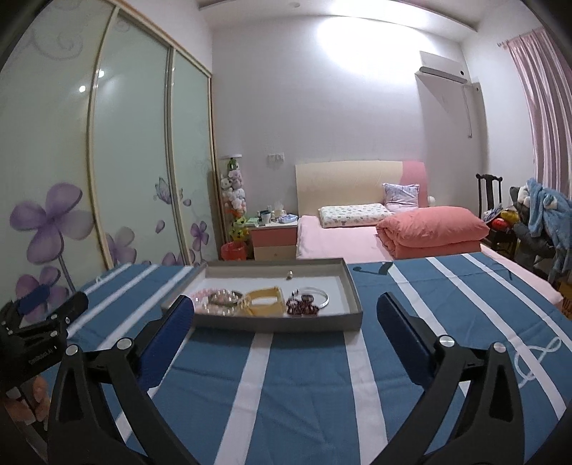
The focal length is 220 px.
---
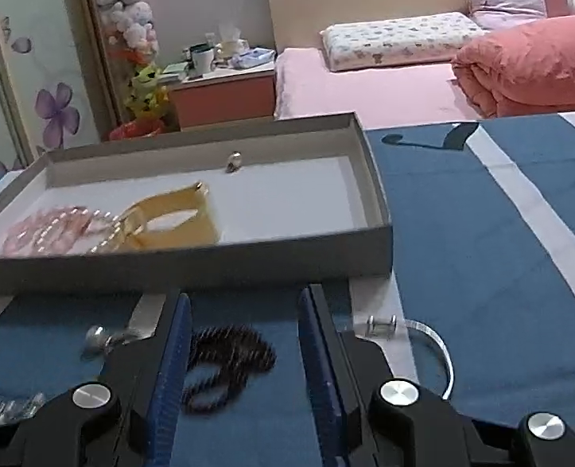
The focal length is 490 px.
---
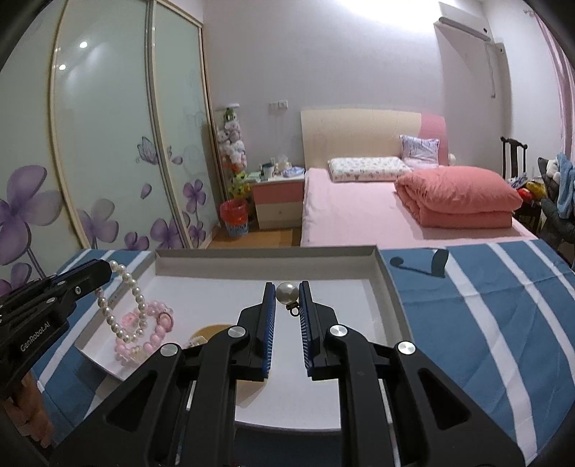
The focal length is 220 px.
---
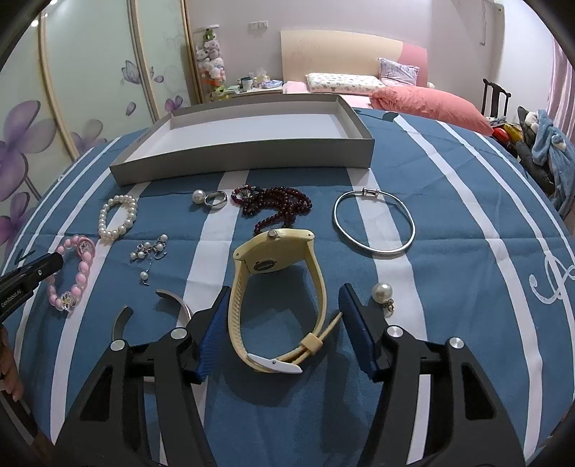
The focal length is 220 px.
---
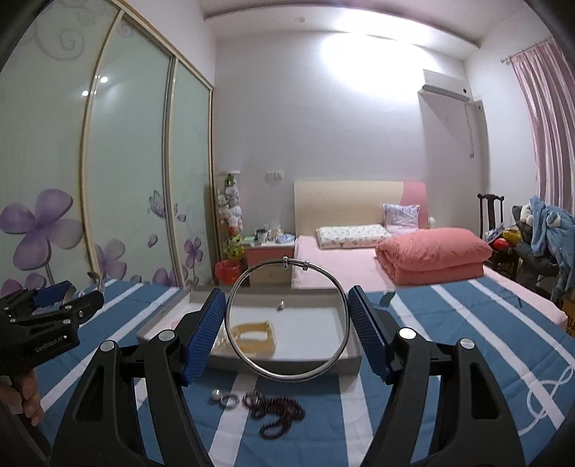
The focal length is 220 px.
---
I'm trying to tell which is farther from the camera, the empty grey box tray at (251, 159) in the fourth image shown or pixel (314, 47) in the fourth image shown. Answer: Pixel (314, 47) in the fourth image shown.
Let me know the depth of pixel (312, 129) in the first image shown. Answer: 2.16 m.
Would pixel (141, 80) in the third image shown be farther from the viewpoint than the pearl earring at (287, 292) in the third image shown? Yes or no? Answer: Yes.
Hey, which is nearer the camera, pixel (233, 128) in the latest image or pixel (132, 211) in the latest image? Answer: Pixel (132, 211) in the latest image.
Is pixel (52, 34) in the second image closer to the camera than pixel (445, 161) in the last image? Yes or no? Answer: Yes.
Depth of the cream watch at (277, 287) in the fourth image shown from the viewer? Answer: 0.14 m.
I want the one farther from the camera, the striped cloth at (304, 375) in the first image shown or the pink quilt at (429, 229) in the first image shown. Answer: The pink quilt.
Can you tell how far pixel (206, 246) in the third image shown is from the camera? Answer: 1.89 m.
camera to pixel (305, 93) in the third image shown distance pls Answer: 1.76 m.
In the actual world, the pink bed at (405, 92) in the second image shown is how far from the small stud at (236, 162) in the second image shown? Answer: 1.20 m.
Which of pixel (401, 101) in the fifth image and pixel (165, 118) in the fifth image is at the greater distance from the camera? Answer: Pixel (401, 101) in the fifth image.
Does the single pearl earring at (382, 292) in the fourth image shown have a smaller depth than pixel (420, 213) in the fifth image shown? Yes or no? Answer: Yes.
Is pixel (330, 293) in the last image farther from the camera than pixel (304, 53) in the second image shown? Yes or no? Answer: No.
